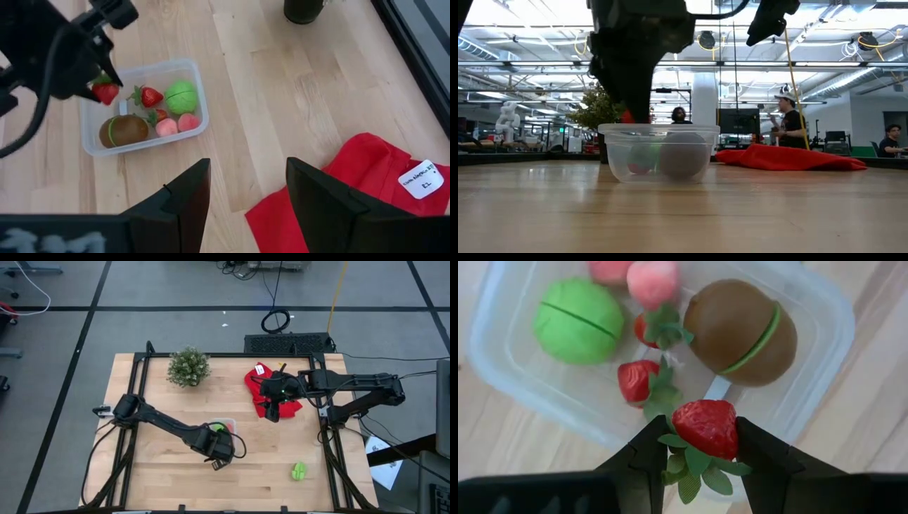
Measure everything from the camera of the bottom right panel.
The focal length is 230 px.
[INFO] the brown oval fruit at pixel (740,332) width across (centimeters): 6.2
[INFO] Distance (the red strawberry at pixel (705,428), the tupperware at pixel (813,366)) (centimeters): 11.2
